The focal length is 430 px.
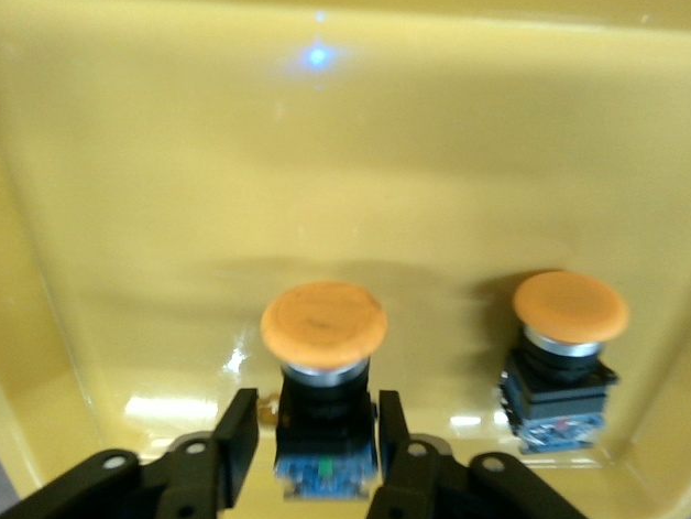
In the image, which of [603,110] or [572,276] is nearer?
[603,110]

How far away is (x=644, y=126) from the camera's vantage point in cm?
14.8

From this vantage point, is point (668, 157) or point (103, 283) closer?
point (668, 157)

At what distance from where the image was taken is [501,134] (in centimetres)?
14.9

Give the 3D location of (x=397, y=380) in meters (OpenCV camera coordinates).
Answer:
(0.025, 0.058, 0.205)

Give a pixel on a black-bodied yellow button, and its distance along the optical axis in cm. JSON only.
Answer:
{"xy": [325, 357], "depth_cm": 12.4}

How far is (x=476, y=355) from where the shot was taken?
0.653 feet

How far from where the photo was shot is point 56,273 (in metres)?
0.17

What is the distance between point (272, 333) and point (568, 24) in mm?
134

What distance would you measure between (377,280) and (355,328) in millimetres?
50

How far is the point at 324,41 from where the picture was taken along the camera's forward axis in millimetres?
134

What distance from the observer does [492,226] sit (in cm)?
16.7

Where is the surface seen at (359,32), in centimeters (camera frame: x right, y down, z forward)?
(0.4, -7.1, 13.3)

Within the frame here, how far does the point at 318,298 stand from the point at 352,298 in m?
0.01

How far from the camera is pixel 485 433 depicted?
225 mm

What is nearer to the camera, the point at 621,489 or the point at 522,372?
the point at 522,372

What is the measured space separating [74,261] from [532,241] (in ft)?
0.60

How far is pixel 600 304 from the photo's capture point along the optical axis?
15.8 centimetres
